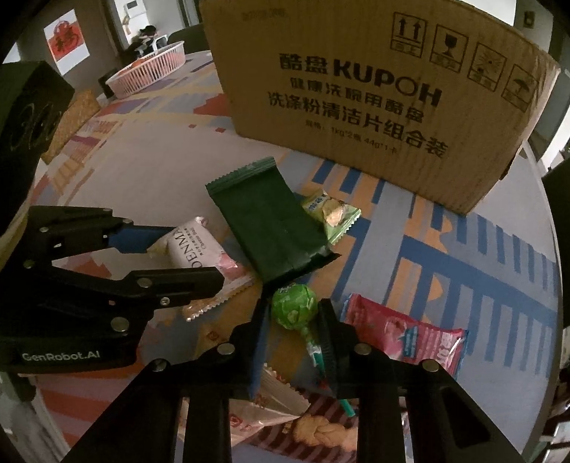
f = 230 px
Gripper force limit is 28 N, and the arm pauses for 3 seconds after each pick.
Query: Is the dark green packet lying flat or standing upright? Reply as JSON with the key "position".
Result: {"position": "lying flat"}
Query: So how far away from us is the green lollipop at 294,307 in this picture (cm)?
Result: 10.7 cm
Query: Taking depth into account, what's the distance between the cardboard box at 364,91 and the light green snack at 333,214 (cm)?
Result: 8.2 cm
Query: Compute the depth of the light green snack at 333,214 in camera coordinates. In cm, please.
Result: 14.3 cm
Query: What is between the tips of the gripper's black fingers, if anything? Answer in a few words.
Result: a green lollipop
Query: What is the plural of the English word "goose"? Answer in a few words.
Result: geese
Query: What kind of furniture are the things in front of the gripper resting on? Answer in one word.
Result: Table
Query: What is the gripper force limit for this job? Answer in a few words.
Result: 28 N
